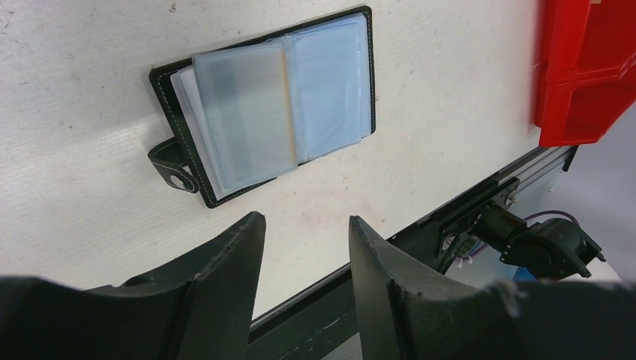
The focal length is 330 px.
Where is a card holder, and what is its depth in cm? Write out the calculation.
Location: (312, 125)
Endpoints: (156, 146), (373, 80)
Size in the image = √((373 - 156)² + (146 - 80)²) = 227 px
Physical size ≈ 16.5 cm
Distance from the camera = focal length · physical size / size in the image = 330 · 16.5 / 227 = 24.0 cm
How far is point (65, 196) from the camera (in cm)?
18.5
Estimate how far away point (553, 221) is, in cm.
45.2
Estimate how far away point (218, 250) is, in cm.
9.7
